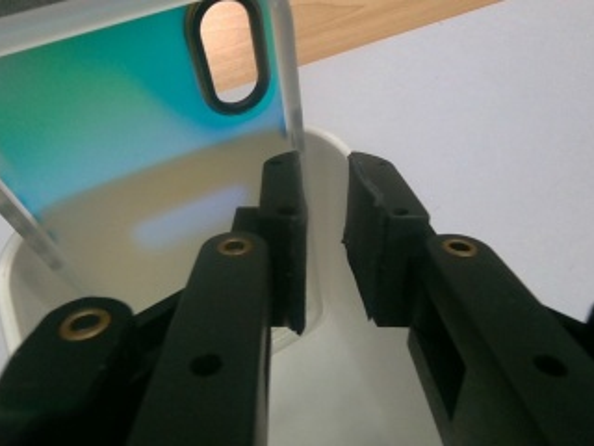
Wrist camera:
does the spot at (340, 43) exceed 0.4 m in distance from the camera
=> no
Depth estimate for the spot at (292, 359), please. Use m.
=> around 0.179 m
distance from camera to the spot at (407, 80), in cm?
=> around 25.4 cm
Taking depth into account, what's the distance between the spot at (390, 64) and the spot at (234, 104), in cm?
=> around 18.7 cm
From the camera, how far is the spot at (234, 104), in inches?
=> around 4.1 in
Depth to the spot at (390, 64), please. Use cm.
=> around 25.9 cm
